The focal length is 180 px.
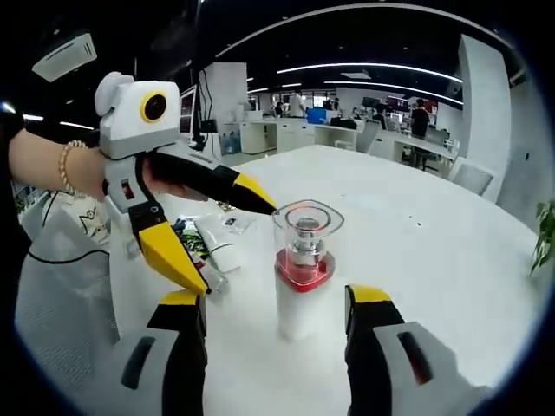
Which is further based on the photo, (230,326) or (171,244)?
(230,326)

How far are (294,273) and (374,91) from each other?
6753 mm

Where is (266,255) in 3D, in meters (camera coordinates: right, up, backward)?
(-0.015, -0.083, -0.315)

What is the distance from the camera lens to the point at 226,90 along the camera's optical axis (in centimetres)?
396.2

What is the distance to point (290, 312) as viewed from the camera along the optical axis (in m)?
0.139

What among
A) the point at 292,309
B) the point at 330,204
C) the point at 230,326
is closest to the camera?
the point at 292,309

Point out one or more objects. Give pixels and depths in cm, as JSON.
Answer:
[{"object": "dark packet", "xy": [186, 235], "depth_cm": 36.1}, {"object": "white tube", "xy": [217, 243], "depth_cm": 29.9}]

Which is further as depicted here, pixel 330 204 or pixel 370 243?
pixel 330 204

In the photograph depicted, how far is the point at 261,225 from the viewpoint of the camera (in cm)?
39.3

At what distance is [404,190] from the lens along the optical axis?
0.516 m

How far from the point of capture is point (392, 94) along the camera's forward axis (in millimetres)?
4399

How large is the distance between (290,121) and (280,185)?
2.702m

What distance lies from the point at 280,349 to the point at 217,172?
0.209 m

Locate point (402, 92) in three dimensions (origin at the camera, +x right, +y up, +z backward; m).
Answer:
(4.309, 3.918, -4.107)

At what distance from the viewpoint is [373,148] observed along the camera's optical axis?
187.7cm

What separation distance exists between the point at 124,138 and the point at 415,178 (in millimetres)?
886

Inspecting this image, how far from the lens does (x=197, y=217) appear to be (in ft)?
1.391

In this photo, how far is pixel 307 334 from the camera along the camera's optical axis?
18.4 cm
